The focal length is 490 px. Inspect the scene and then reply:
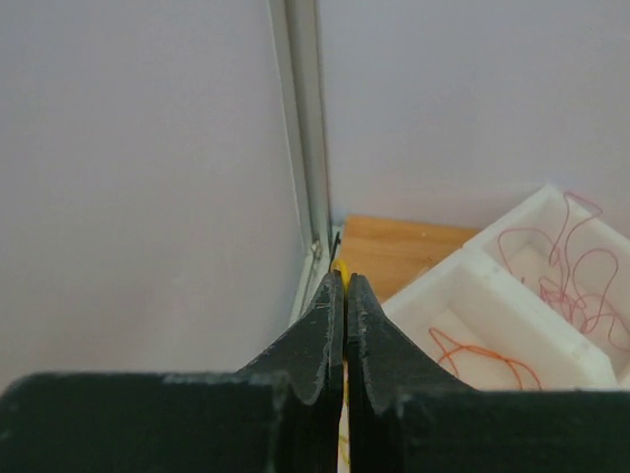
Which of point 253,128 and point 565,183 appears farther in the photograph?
point 565,183

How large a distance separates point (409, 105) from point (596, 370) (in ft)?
0.850

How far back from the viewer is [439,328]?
17.81 inches

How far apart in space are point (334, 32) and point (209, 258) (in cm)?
21.1

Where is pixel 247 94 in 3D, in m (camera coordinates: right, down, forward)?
(-0.044, -0.093, 0.321)

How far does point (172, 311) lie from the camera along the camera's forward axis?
0.255 metres

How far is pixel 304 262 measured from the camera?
0.552 meters

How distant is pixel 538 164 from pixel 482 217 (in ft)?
0.297

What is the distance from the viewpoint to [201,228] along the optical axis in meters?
0.277

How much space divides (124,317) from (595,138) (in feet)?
1.292

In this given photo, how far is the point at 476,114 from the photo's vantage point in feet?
1.345

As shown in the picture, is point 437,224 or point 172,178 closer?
point 172,178

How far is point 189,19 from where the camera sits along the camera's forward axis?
0.234m

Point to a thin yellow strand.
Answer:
(340,269)

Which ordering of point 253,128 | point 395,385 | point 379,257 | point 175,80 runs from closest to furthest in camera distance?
point 395,385
point 175,80
point 253,128
point 379,257

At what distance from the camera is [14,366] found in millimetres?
156

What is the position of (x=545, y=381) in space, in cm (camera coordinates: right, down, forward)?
(19.1, 12.0, 38.9)

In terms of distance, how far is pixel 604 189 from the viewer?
442 millimetres
